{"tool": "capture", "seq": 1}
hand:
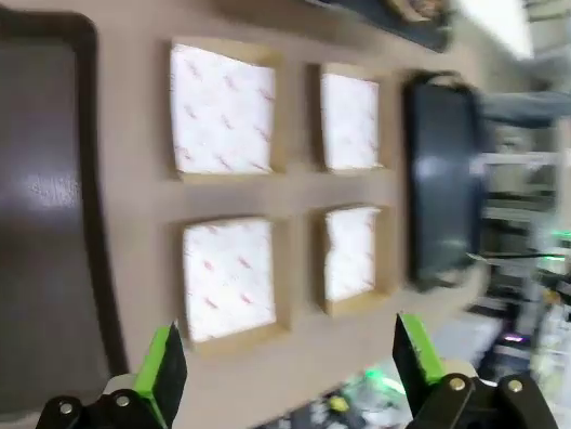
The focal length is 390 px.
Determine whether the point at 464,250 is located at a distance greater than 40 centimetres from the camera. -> Yes
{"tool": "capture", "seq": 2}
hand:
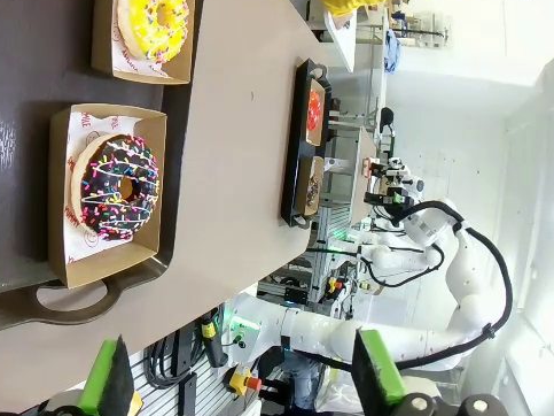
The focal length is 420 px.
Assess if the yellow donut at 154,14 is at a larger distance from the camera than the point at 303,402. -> No
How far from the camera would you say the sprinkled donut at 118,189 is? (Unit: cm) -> Approximately 33.3 centimetres
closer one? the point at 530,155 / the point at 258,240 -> The point at 258,240
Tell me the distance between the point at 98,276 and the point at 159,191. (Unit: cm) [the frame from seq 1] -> Approximately 10.4 centimetres
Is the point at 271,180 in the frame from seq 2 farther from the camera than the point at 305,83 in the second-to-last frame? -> Yes
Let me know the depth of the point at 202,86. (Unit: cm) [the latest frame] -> Approximately 52.0 centimetres
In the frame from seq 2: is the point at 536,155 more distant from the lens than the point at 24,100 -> Yes
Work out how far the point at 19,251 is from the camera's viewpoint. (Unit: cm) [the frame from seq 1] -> Approximately 29.2 centimetres
